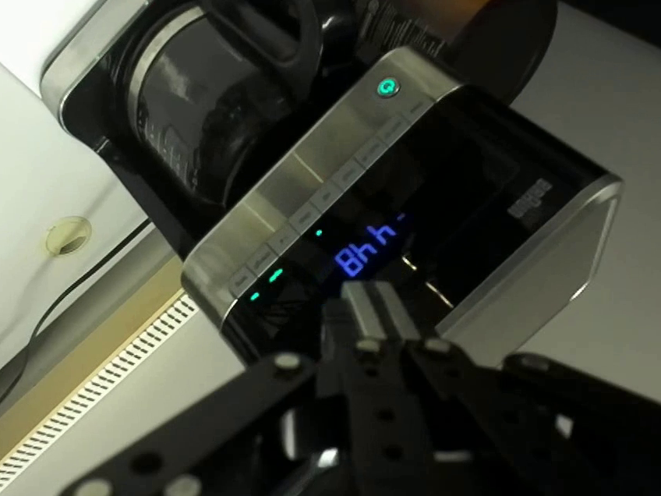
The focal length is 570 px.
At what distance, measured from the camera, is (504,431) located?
98 mm

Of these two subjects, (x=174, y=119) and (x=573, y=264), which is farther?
(x=174, y=119)

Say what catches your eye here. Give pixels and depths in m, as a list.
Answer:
- lit power button [388,87]: 0.307 m
- button strip [326,194]: 0.299 m
- dark display panel [436,190]: 0.285 m

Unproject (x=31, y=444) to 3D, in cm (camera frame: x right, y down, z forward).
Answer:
(-41.5, 27.3, 74.9)

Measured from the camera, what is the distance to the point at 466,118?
291 mm

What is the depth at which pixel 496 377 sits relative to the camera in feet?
0.427

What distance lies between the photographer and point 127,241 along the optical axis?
802mm

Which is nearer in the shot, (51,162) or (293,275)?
(293,275)

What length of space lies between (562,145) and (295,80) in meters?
0.157

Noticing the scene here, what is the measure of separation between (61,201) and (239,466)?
66.3cm

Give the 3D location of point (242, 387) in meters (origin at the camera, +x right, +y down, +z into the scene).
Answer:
(-0.018, 0.028, 0.112)

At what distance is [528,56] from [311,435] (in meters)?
0.576

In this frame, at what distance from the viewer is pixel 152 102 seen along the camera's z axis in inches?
16.15

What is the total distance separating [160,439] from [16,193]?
635 mm

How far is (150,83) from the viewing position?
0.413 metres

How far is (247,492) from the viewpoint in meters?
0.110

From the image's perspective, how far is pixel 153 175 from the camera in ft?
1.407

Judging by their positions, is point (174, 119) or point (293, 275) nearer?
point (293, 275)
